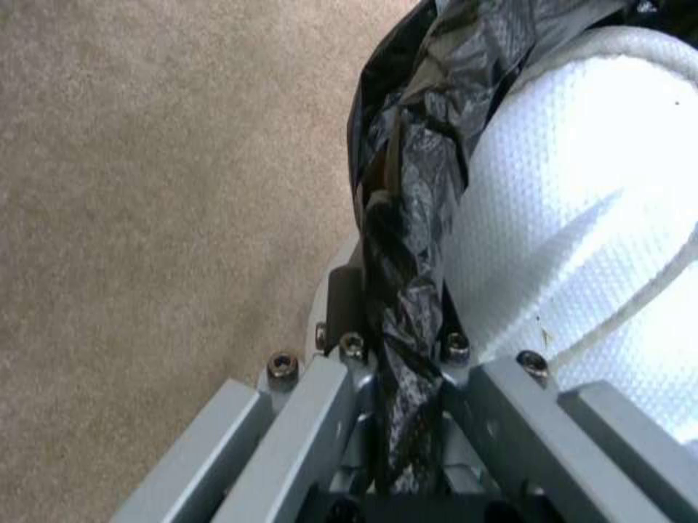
Range to the surface at column 543, row 288, in mm?
=> 144 mm
The surface at column 127, row 434 and the surface at column 245, row 258: how much farther off is the second one, in mm?
=> 76 mm
How far off is the surface at column 671, row 139 from whoever took this picture, in mm?
=> 125 mm
checking depth order, the surface at column 408, row 350 or the surface at column 276, row 195 nearer the camera?
=> the surface at column 408, row 350
